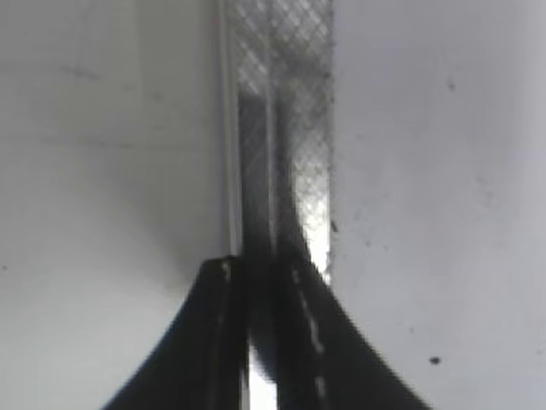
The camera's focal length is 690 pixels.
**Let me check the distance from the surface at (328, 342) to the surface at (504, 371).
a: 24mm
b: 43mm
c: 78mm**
c

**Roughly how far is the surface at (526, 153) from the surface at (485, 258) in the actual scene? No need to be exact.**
22mm

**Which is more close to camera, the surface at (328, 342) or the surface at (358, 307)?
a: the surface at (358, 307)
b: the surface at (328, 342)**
b

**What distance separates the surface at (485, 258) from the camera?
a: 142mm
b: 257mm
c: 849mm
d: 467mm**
a

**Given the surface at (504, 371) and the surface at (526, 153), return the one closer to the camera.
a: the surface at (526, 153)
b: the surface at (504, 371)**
a

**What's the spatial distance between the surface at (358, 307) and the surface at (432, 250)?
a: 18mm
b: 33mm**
a

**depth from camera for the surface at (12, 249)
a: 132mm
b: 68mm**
a

